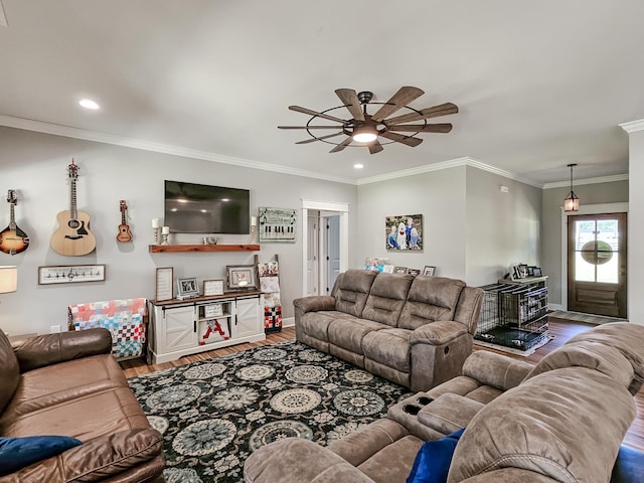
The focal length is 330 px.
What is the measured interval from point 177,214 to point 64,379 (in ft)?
8.28

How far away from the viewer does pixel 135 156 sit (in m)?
4.09

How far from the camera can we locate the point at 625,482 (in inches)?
35.9

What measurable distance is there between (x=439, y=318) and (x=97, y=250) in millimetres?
3967

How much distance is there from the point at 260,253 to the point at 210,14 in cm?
371

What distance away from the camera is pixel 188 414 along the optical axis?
2.68 m

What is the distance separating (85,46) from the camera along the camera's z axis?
212 centimetres

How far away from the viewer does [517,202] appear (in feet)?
20.3

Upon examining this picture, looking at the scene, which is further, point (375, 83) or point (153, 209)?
point (153, 209)

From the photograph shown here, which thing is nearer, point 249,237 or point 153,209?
point 153,209

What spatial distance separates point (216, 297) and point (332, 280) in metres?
3.96

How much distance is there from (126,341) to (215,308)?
3.48ft

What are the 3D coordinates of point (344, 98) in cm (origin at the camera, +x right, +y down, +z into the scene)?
(15, -98, 222)

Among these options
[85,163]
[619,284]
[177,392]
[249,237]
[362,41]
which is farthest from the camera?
[619,284]

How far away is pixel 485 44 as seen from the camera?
6.84 ft

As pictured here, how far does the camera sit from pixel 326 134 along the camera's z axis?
12.5 feet

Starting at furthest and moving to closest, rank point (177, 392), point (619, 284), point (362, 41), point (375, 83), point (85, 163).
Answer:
1. point (619, 284)
2. point (85, 163)
3. point (177, 392)
4. point (375, 83)
5. point (362, 41)

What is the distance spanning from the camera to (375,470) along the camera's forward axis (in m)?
1.32

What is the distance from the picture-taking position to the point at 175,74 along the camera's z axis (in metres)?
2.46

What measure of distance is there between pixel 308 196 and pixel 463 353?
3.62 m

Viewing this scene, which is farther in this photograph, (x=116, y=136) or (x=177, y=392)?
(x=116, y=136)

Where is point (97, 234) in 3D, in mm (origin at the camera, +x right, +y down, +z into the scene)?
(-2635, -77, 3816)

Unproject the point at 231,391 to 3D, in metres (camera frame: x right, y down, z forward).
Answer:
(-0.85, 1.41, 3.06)
